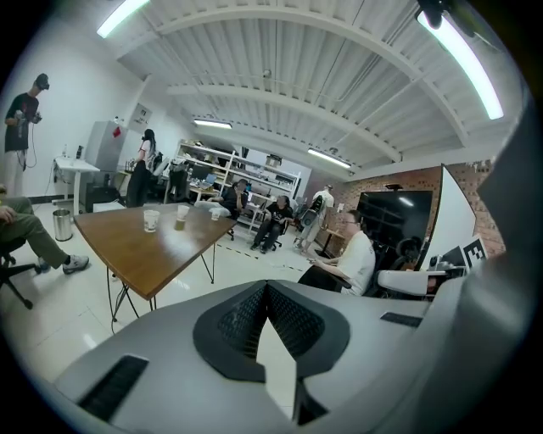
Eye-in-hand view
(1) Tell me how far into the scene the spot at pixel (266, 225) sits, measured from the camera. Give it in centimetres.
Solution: 257.0 cm
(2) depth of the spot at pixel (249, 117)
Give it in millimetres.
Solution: 2885 mm
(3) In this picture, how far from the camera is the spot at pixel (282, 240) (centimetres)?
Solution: 367.8 cm
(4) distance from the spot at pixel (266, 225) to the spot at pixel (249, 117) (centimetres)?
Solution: 281.2 cm
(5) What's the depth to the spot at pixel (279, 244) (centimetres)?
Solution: 306.6 cm
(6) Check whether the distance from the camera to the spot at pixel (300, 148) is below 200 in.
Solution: yes
